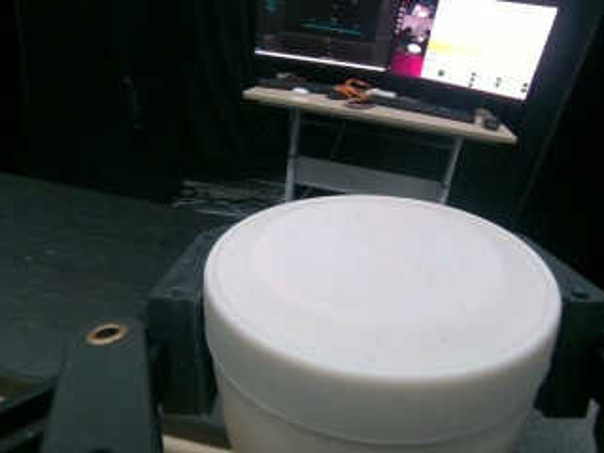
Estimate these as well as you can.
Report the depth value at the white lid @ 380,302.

0.065 m from the camera.

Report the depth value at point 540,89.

1.549 m from the camera.

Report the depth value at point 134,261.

0.290 m from the camera.

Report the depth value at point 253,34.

1.849 m from the camera.

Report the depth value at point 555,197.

1.323 m from the camera.

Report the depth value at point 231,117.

2.274 m from the camera.

